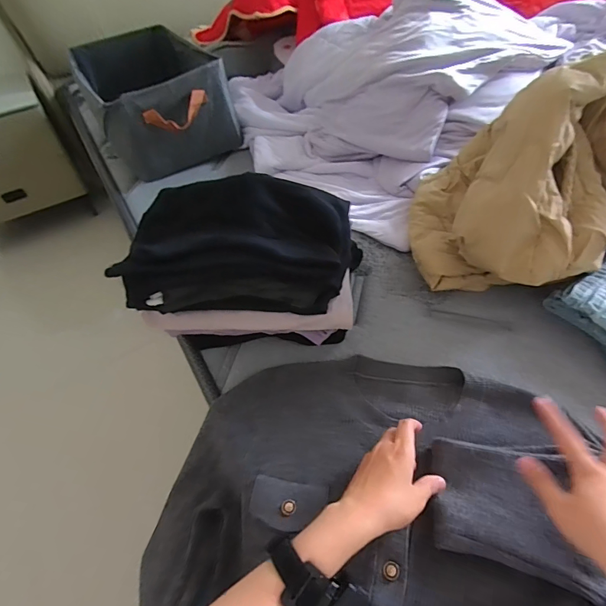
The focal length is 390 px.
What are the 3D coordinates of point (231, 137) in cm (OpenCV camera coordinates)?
(-17.6, -41.1, 100.0)

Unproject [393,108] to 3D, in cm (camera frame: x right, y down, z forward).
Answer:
(19.5, -41.7, 85.0)

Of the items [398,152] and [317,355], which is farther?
[398,152]

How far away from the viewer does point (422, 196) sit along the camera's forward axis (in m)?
0.73

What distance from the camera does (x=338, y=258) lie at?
49.1cm

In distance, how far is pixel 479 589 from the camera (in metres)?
0.35

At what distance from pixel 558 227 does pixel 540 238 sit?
23 millimetres

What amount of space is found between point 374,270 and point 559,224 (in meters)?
0.28

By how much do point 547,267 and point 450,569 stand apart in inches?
15.29

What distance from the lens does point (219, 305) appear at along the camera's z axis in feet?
1.71

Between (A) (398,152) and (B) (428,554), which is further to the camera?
(A) (398,152)

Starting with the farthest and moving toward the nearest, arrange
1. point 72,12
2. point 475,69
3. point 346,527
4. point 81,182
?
1. point 81,182
2. point 72,12
3. point 475,69
4. point 346,527

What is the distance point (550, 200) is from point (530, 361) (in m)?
0.22

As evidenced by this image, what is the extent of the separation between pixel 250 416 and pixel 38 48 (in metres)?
1.65

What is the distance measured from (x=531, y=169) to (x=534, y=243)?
0.310 feet

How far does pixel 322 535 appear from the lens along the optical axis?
1.064 ft

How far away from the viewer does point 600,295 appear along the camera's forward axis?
517mm

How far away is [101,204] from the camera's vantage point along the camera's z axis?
1770mm

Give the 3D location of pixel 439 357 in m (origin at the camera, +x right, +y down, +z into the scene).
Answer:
(0.194, 0.078, 0.546)

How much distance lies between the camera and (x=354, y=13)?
1070mm

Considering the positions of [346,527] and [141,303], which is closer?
[346,527]

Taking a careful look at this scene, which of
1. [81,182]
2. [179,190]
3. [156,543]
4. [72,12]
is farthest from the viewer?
[81,182]

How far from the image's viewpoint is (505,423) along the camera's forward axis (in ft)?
1.55
